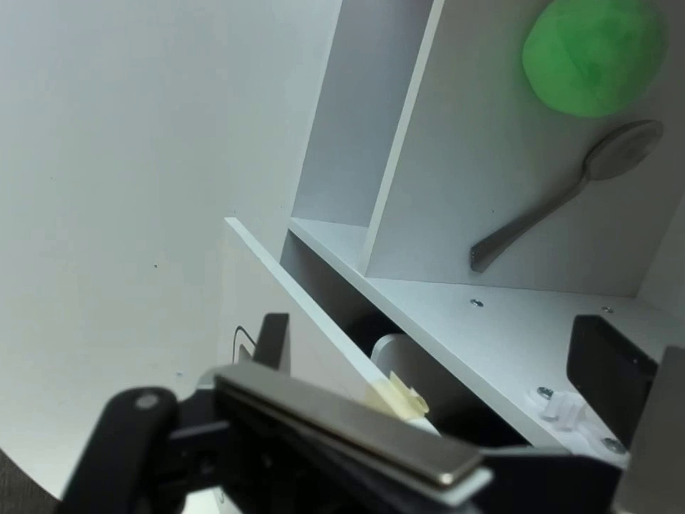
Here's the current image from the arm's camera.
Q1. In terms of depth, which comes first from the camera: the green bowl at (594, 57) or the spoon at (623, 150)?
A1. the green bowl

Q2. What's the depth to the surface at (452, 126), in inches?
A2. 11.2 inches

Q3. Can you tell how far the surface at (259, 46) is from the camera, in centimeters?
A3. 39.9 centimeters

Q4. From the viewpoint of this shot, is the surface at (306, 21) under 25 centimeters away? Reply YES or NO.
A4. NO

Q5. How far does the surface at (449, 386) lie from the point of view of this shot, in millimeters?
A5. 309 millimeters

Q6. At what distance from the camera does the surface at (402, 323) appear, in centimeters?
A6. 26.1 centimeters

